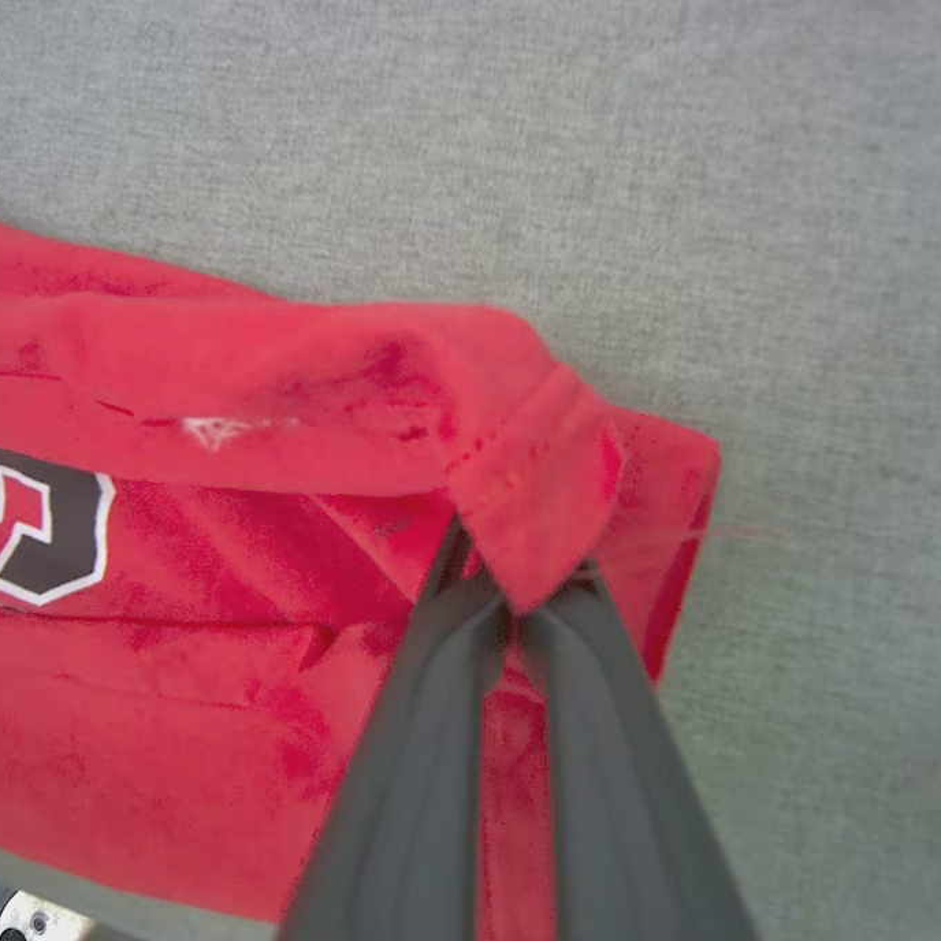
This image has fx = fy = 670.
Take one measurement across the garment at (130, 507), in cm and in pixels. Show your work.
True size ≈ 14.9 cm
Opposite edges: (55, 865), (181, 270)
Size in the image = √((181 - 55)² + (865 - 270)²) = 608 px
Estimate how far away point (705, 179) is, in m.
0.15
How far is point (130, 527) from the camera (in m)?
0.16
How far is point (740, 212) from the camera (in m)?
0.15
